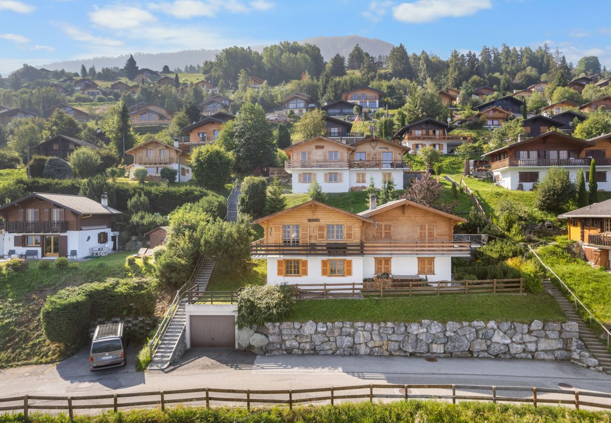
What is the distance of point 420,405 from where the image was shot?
16.0 metres

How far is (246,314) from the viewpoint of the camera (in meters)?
22.8

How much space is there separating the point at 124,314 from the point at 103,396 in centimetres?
888

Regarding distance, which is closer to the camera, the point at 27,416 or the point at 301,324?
the point at 27,416

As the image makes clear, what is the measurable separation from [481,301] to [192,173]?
37931 millimetres

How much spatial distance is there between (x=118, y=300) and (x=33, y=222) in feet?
51.5

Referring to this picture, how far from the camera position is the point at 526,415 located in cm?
1539

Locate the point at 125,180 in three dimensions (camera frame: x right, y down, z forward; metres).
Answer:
(-24.23, -4.14, 51.47)

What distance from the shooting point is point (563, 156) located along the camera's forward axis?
141ft

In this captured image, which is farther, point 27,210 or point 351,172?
point 351,172

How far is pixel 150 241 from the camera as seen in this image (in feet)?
116

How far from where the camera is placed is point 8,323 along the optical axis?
79.0 feet

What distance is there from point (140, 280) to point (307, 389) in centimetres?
1424

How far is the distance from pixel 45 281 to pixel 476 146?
57427mm

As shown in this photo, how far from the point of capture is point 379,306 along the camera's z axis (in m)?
23.4

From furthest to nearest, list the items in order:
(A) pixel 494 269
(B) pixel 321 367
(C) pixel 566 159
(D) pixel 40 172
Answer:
(D) pixel 40 172 → (C) pixel 566 159 → (A) pixel 494 269 → (B) pixel 321 367

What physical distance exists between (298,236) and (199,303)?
788cm

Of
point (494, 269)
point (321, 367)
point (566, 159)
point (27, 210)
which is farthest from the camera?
point (566, 159)

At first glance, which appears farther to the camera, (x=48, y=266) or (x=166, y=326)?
(x=48, y=266)

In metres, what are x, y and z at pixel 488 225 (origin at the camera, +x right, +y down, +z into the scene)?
(15.67, 1.19, 32.84)

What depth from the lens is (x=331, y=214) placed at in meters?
26.7

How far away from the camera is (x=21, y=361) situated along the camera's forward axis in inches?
860

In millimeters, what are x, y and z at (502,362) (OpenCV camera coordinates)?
(11089, 8499, 21531)
